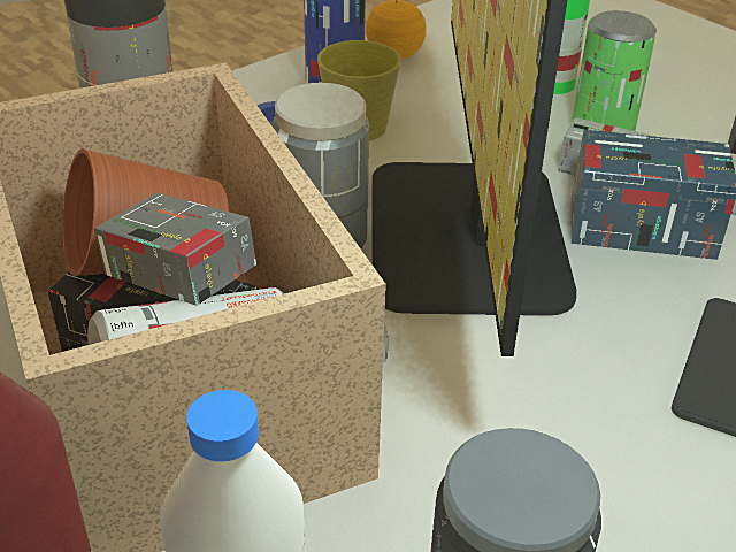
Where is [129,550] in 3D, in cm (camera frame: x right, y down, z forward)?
(-14.7, 16.9, 60.7)

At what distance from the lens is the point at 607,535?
636 millimetres

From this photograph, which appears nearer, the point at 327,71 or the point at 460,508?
the point at 460,508

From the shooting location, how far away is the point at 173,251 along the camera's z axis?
594mm

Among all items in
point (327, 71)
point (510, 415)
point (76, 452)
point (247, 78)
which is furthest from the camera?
point (247, 78)

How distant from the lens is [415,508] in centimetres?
65.0

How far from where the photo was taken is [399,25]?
3.663ft

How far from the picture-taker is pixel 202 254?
0.60 m

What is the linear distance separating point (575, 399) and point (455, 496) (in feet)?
0.91

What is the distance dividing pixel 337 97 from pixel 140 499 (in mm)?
370

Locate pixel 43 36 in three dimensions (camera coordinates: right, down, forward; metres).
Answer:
(-0.907, -0.669, 2.753)

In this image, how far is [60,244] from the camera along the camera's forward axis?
794mm

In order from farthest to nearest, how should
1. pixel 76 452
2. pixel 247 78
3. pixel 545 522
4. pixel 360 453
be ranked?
pixel 247 78 > pixel 360 453 > pixel 76 452 > pixel 545 522

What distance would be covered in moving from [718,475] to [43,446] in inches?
18.91

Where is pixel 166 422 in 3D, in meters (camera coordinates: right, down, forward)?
(-0.114, 0.083, 0.556)

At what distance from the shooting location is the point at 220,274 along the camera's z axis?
0.62 metres

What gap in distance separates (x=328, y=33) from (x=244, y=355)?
57.9 cm

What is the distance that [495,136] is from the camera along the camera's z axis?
677 mm

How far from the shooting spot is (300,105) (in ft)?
2.60

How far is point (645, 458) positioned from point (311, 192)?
0.30 metres

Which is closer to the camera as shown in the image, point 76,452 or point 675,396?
point 76,452

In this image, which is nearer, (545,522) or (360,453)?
(545,522)
